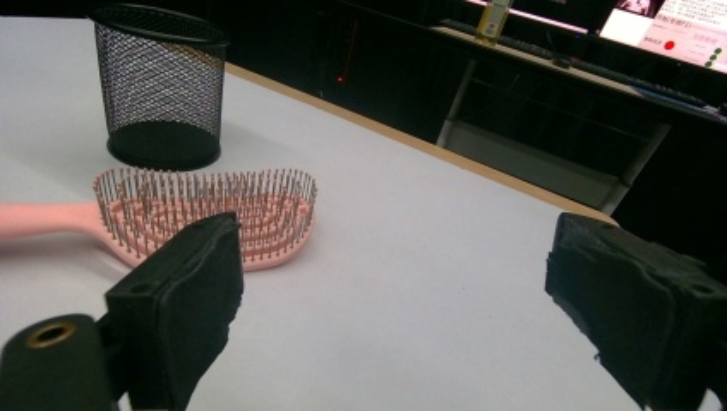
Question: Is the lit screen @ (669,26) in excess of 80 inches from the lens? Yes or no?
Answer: No

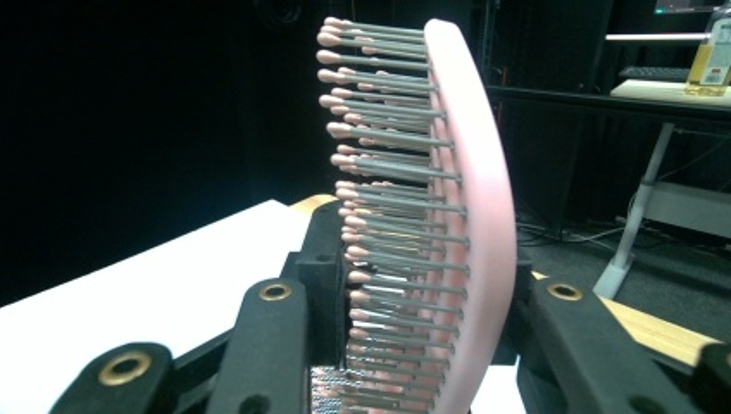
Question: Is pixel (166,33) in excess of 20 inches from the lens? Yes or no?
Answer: Yes

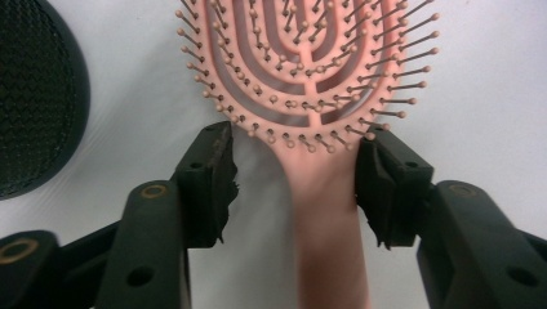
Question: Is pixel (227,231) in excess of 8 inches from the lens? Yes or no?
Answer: No

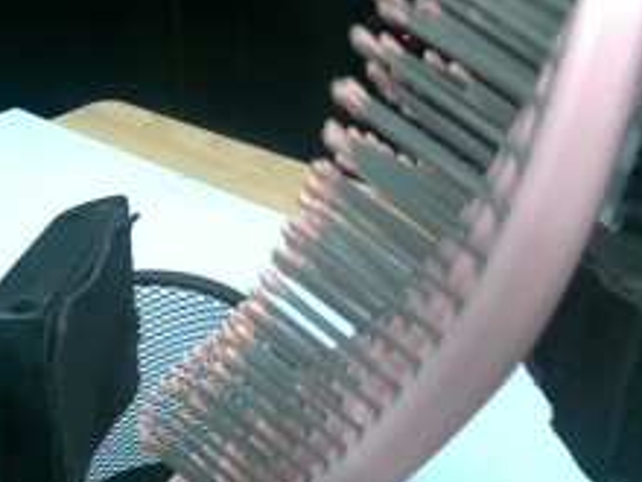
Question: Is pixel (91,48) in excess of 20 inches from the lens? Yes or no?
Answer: Yes

